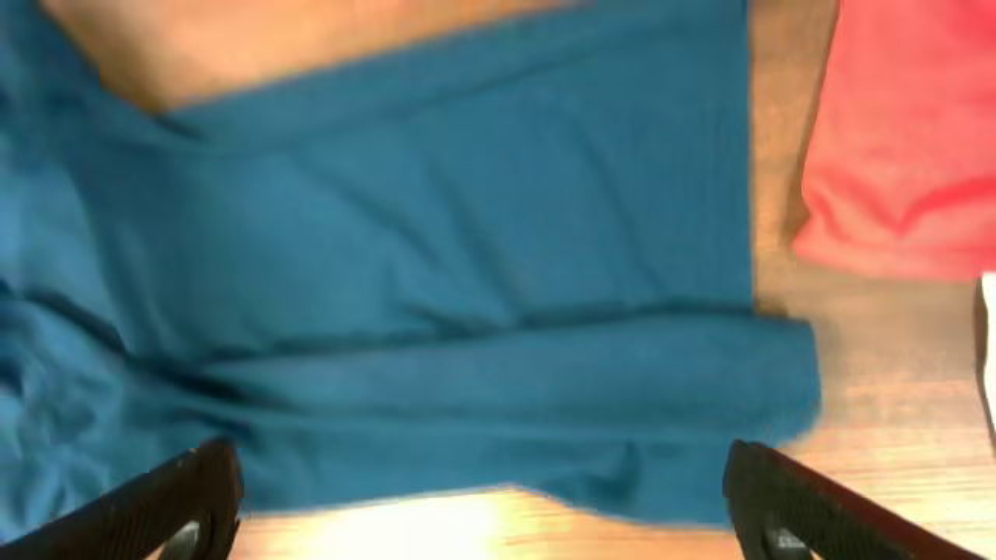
Compute the x-y correction (gripper frame, no approach) needed to point the gripper at the red cloth at [912, 140].
Answer:
213 mm right, then 29 mm up
How far does the arm still need to advance before the fingertips are even with the spot at [436, 266]?
Answer:
235 mm
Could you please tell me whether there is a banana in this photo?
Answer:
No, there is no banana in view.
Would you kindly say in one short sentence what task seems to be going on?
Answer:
The robot seems to be folding or arranging cloth on a wooden surface.
What lateral offset separates the spot at [436, 266] from the gripper's fingertips?
Answer:
39 mm left
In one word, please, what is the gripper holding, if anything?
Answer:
Nothing
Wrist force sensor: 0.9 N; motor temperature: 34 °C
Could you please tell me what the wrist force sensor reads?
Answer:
It reads 0.9 N.
